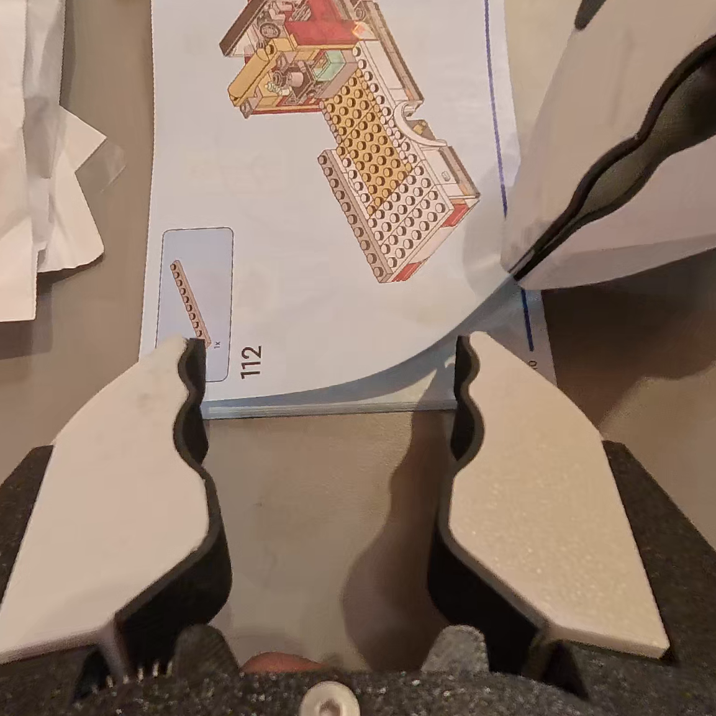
depth at the booklet at (317, 400) (mm) = 154
viewer distance to the lifted page at (382, 191) (mm) = 174
point-to-point distance the booklet at (317, 400)–the surface at (7, 152) (mm) = 116
straight-line distance the lifted page at (382, 191) to the surface at (498, 144) (mm) = 44
